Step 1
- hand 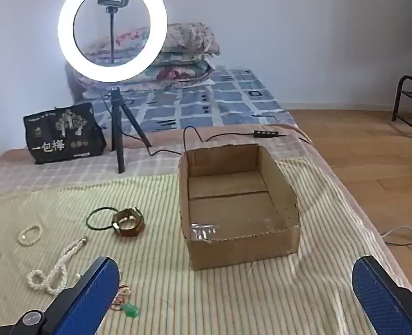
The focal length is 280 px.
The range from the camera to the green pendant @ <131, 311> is 0.32 m.
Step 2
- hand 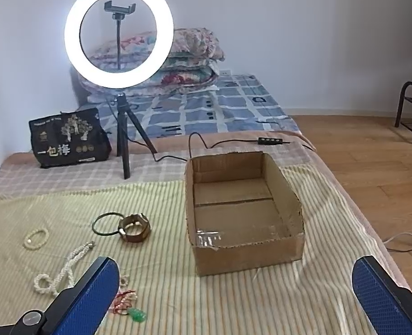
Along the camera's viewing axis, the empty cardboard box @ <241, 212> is 0.50 m out.
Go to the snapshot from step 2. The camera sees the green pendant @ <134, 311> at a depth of 0.33 m.
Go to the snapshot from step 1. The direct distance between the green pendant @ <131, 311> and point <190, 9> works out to 1.72 m.
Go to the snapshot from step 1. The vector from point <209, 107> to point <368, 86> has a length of 1.48 m.
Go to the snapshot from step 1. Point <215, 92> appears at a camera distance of 1.25 m.
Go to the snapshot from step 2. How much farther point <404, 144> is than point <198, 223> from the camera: 0.97 m.
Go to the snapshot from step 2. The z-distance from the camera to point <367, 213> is 0.94 m.
